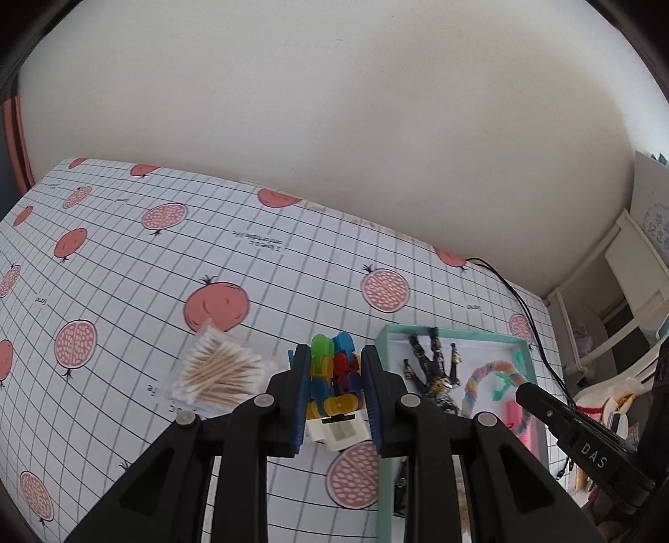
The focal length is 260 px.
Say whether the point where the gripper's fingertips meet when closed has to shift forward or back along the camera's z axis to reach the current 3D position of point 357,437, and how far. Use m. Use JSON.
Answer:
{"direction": "forward", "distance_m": 0.047}

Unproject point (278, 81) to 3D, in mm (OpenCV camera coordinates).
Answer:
(-88, -332, 307)

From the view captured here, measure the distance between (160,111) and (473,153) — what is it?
608mm

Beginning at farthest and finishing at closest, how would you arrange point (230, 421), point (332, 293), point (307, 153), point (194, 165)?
1. point (194, 165)
2. point (307, 153)
3. point (332, 293)
4. point (230, 421)

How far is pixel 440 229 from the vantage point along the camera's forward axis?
1.496 ft

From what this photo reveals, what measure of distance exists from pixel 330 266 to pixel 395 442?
266 millimetres

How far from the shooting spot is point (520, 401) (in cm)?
14.5

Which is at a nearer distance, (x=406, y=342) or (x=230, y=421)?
(x=230, y=421)

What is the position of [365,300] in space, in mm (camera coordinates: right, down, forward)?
(38, 16, 300)

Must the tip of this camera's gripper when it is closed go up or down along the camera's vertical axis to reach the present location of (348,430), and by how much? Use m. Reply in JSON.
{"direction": "down", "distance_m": 0.079}

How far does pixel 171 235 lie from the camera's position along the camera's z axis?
286 mm

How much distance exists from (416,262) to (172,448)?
14.40 inches

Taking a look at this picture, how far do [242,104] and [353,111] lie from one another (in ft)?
0.637

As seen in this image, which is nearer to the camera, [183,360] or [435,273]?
[183,360]

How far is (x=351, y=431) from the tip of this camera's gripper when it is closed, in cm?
9.5

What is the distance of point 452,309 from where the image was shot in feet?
1.076

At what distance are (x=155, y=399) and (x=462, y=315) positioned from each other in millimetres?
378

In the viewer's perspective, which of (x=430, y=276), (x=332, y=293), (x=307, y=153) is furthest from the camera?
(x=307, y=153)

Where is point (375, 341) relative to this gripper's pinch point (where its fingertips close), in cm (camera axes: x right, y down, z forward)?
(4.5, 2.2, 13.2)

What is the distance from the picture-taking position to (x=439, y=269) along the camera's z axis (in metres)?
0.369

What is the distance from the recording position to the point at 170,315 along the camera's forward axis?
22.7cm

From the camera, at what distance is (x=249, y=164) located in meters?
0.427

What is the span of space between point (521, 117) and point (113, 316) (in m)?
0.625

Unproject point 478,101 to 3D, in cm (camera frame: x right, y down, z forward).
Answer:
(22.2, -28.5, 26.7)

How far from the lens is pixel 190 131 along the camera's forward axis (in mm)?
381

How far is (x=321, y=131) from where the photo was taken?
0.367 m

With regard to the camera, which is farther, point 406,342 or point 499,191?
point 499,191
